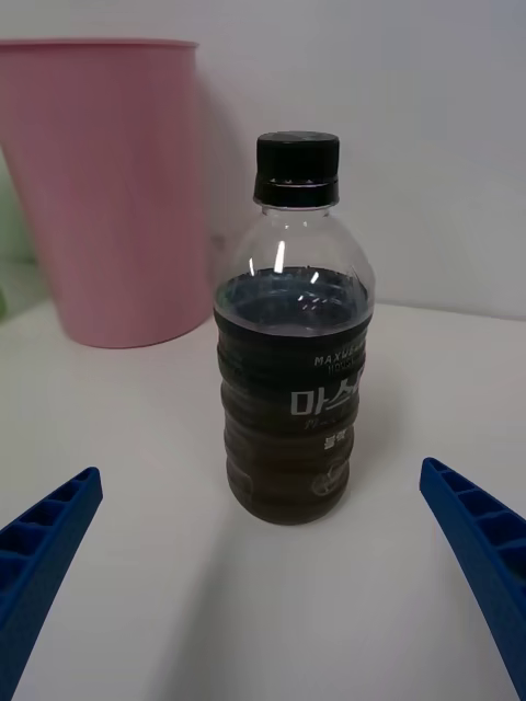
length (the bottle at (293, 320)) = 17.9 centimeters
width across the bottle at (293, 320) = 6.1 centimeters
nearer to lens (the bottle at (293, 320) / the pink bin) = The bottle
the bottle at (293, 320) / the pink bin at (104, 167) distance = 22.0 centimeters
